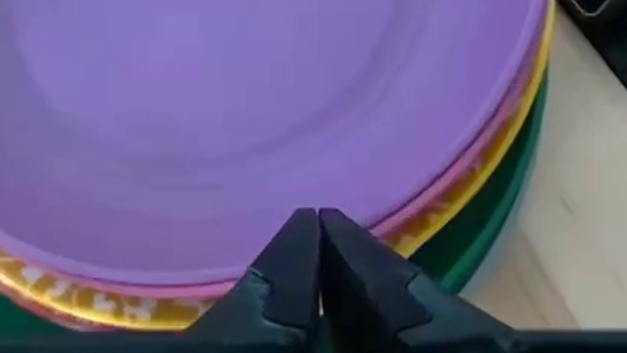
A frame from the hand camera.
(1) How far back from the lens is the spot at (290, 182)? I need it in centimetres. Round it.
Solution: 13
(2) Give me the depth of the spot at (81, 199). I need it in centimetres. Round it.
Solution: 13
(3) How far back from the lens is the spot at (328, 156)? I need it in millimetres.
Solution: 132
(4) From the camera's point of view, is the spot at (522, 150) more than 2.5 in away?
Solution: yep
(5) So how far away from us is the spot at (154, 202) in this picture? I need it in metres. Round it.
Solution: 0.13
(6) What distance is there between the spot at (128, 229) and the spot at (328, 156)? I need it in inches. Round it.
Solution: 2
